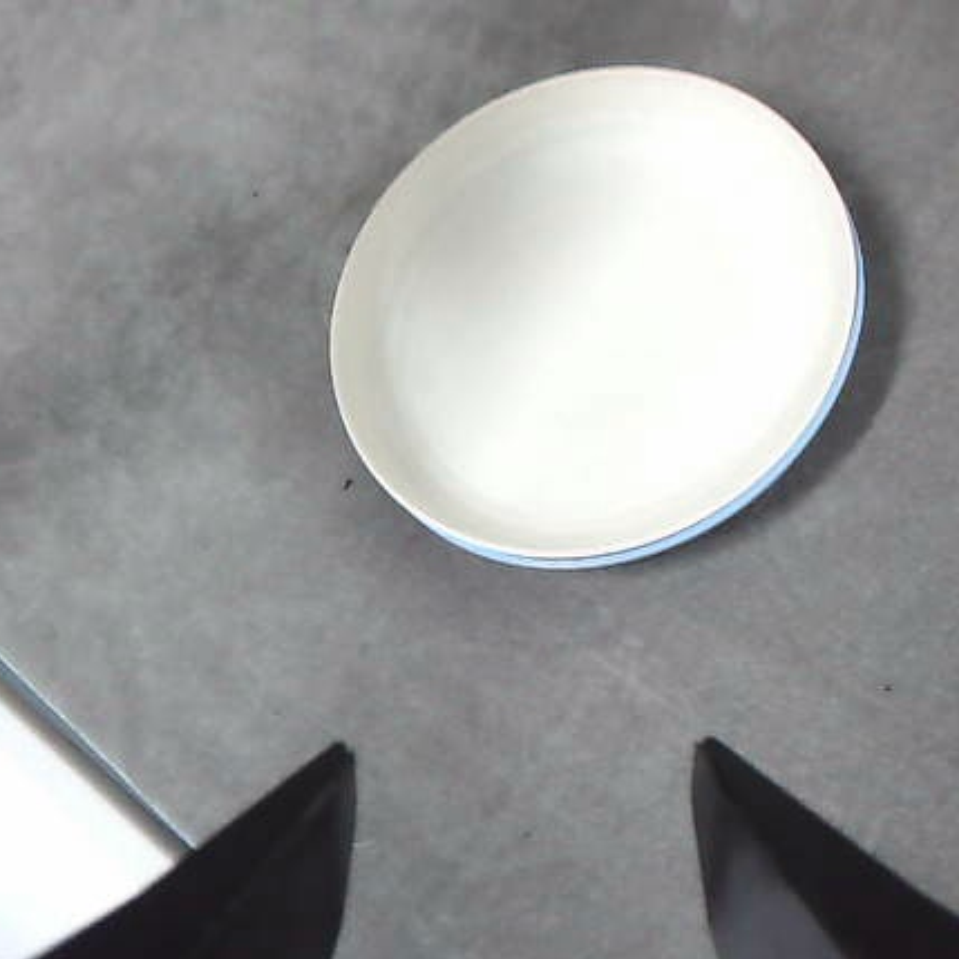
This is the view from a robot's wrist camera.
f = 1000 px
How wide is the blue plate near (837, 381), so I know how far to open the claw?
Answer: 20.1 centimetres
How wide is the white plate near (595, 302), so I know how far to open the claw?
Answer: 19.9 centimetres
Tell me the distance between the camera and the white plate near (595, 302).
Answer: 40.9 centimetres
